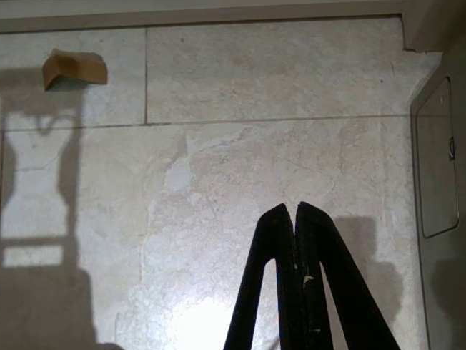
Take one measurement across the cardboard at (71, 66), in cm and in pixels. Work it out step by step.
Physical size ≈ 8.3 cm
Opposite edges: (42, 70), (105, 63)
Apparent size = sqrt((105 - 42)^2 + (70 - 63)^2) = 63 px
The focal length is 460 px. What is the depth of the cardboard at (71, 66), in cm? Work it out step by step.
Depth = focal length * physical size / apparent size = 460 * 8.3 / 63 = 60.6 cm
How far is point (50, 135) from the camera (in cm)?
63.4
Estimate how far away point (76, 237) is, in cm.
61.6
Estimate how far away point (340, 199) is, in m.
0.615
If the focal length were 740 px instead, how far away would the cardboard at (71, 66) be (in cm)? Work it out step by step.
Depth = focal length * physical size / apparent size = 740 * 8.3 / 63 = 97.5 cm
